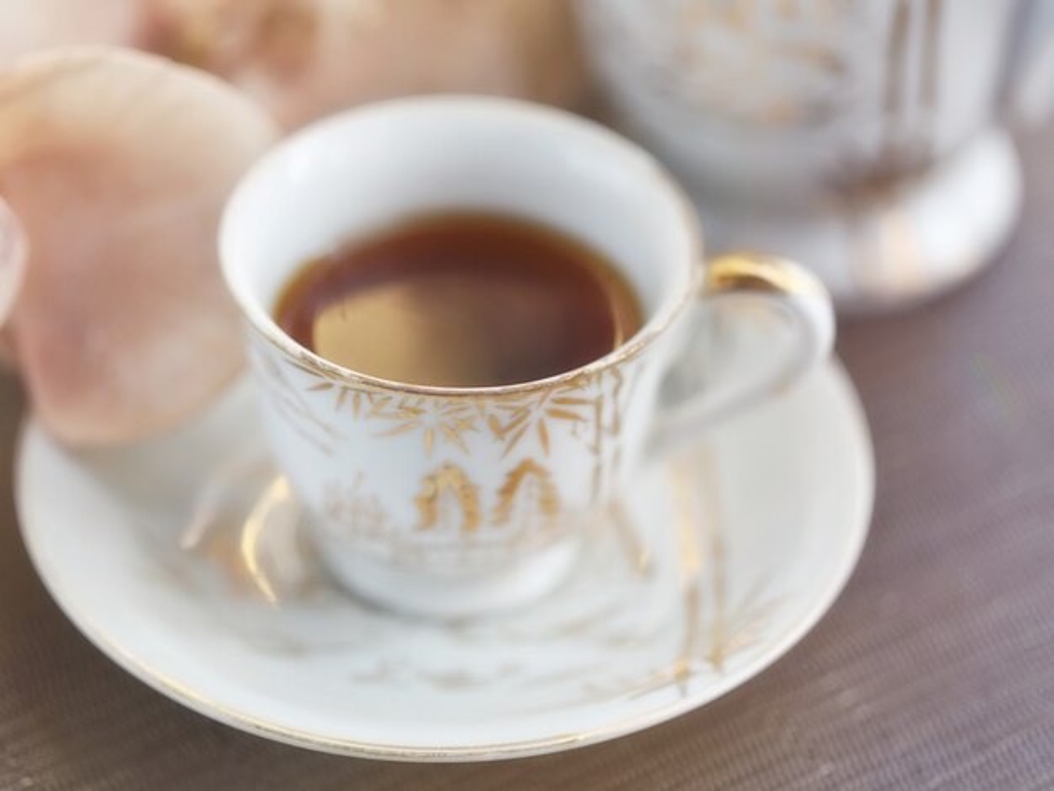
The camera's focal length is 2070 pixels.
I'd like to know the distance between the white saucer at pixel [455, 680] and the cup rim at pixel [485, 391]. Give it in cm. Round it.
4 cm
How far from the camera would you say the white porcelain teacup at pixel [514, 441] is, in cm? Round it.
27 cm
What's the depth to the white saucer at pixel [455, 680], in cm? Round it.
28 cm
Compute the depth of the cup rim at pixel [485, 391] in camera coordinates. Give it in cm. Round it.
27 cm
